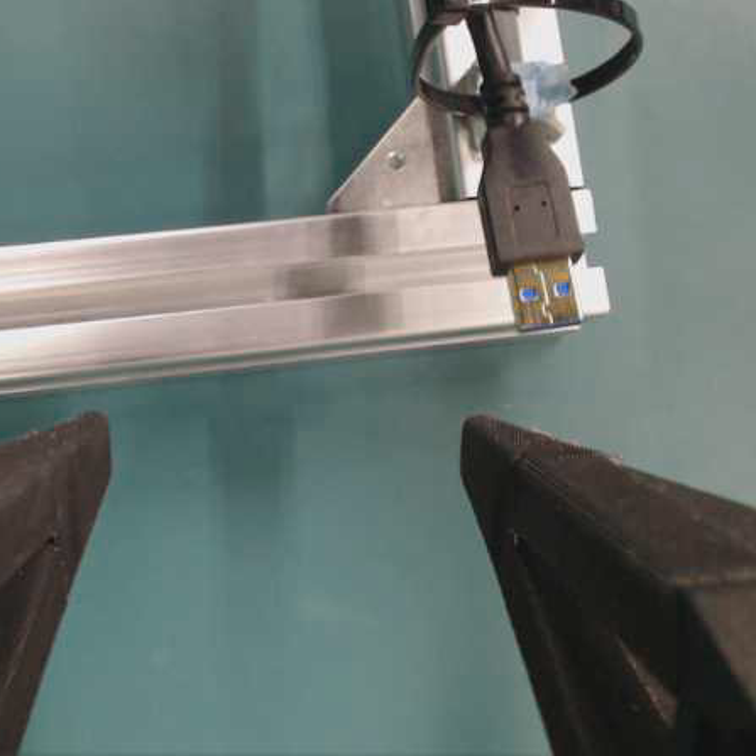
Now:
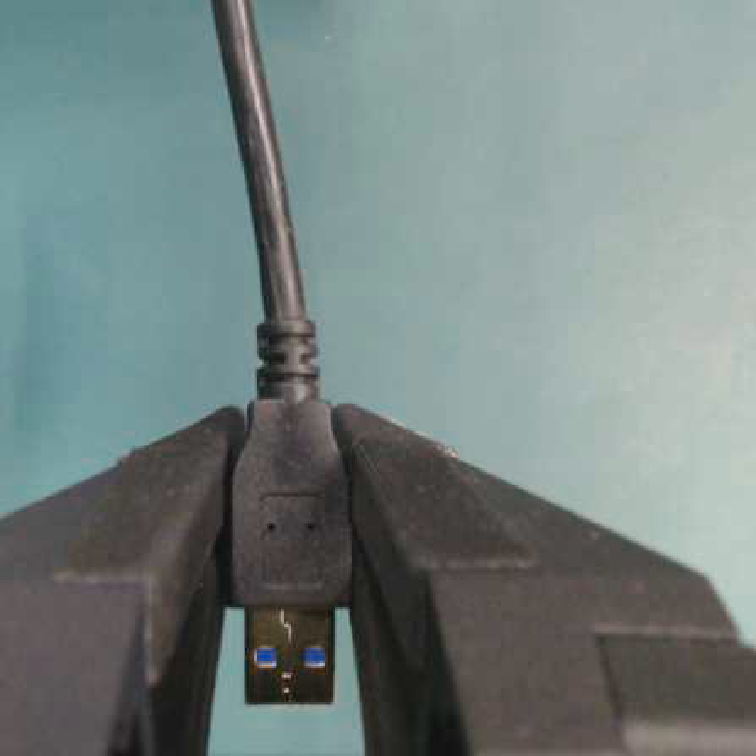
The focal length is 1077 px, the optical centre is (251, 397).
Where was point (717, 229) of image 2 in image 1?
out of view
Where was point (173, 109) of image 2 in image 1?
[390, 463]
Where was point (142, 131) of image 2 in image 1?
[366, 482]
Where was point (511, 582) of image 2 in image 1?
on the gripper
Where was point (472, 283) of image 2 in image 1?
hidden
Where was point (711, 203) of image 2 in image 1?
out of view
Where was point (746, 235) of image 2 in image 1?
out of view
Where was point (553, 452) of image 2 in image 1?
hidden
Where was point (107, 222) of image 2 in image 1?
[340, 557]
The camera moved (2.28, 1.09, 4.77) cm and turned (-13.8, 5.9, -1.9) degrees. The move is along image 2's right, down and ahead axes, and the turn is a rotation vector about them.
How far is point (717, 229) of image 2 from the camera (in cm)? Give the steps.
Match in image 1: out of view, so can't triangulate
Depth by eye ≈ 24.0 cm
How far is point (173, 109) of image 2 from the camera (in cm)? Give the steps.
Match in image 1: (390, 463)
Lens distortion: small
With the camera's turn undone = (390, 463) rotated by (13.8, -5.9, 1.9) degrees = (281, 205)
Shift in x = 281 - 173 = 108 px
Pixels from centre = 281 - 251 = 30 px
Depth = (focal length · move right - pixels from centre · move ahead) / shift = (1077 · 2.28 - 30 · 4.77) / 108 = (2455.56 - 143.1) / 108 = 2312.46 / 108 = 21.4 cm
